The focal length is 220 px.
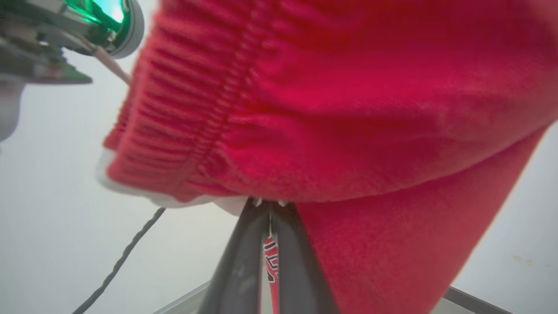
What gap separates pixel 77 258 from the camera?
19.80 inches

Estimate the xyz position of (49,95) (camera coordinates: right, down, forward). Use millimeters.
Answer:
(-528, -182, 459)

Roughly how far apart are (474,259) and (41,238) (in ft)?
3.38

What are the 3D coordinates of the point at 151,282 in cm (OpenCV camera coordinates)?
(-36.7, 30.2, 60.1)

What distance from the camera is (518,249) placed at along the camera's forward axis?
0.44 m

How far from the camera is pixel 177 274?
2.084ft

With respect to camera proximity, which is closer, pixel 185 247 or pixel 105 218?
pixel 105 218

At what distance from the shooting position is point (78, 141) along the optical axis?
498 millimetres

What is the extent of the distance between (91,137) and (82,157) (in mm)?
53

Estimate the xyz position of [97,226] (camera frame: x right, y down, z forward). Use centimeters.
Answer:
(-45.7, 12.8, 52.4)

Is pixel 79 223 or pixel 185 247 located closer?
pixel 79 223

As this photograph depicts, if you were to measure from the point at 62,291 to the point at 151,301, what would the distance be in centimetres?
22.3

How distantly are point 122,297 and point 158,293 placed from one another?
9.0cm

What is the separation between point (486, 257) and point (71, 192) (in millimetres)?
997

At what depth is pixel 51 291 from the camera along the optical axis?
0.47 m

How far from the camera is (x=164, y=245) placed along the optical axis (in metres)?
0.61

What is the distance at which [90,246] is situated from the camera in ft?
1.70

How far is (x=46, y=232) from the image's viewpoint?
0.47 m

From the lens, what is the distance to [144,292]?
61.0 centimetres

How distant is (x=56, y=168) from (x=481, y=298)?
3.567ft
